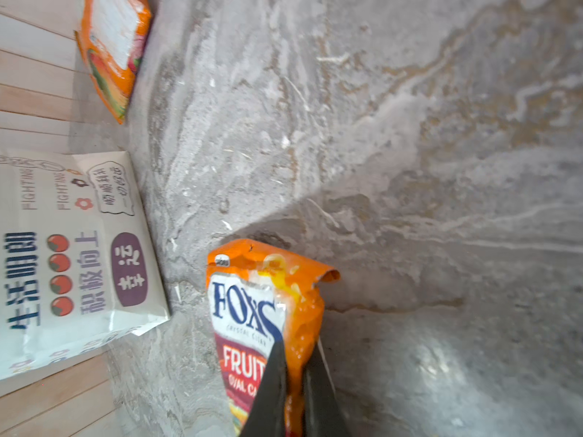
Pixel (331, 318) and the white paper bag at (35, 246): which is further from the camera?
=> the white paper bag at (35, 246)
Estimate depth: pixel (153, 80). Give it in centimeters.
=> approximately 25.4 cm
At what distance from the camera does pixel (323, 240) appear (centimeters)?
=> approximately 13.2 cm
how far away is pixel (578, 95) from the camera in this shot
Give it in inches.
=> approximately 2.7 in
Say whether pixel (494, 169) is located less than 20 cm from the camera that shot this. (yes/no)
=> yes
